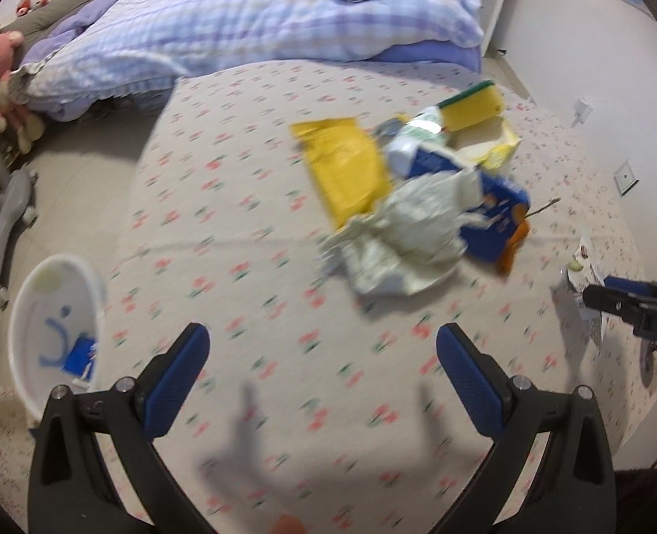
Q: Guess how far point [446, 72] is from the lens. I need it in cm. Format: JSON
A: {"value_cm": 31.3}
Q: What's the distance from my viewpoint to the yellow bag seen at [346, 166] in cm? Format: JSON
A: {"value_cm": 20.8}
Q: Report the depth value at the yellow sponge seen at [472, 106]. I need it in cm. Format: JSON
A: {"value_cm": 17.8}
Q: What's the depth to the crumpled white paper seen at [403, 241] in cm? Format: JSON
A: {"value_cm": 15.6}
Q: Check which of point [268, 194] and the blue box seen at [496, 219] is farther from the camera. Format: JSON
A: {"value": "point [268, 194]"}
